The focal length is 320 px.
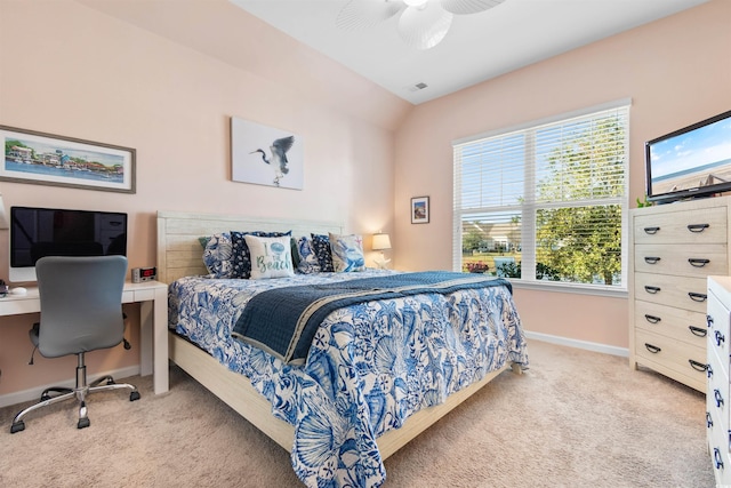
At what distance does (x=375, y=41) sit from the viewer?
3.05m

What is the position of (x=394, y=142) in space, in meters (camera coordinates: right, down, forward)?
(0.43, -1.51, 4.79)

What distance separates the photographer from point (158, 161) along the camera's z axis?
2.66 meters

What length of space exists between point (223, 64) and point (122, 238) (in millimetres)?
1817

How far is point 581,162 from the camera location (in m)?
3.22

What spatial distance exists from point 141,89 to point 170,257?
135cm

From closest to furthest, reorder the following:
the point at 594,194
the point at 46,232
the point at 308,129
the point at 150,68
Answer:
1. the point at 46,232
2. the point at 150,68
3. the point at 594,194
4. the point at 308,129

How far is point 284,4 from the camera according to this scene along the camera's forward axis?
101 inches

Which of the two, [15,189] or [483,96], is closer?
[15,189]

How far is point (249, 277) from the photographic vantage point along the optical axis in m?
2.58

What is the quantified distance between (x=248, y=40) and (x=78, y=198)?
6.24 ft

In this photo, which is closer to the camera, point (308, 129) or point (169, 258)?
point (169, 258)

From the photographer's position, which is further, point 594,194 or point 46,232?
point 594,194

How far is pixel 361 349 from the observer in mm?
1326

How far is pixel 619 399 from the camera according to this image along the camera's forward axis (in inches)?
83.6

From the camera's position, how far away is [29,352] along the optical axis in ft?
7.05

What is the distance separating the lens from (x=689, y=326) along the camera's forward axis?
83.3 inches

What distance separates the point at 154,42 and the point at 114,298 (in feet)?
6.84

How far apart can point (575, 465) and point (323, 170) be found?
3.43 m

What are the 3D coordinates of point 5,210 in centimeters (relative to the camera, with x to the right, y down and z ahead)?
(-221, -20, 197)

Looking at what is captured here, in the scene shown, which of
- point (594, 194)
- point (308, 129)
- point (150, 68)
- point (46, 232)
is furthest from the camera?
point (308, 129)

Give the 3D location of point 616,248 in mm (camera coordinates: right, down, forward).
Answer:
(2362, 43, 3037)

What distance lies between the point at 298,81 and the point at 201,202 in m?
1.68
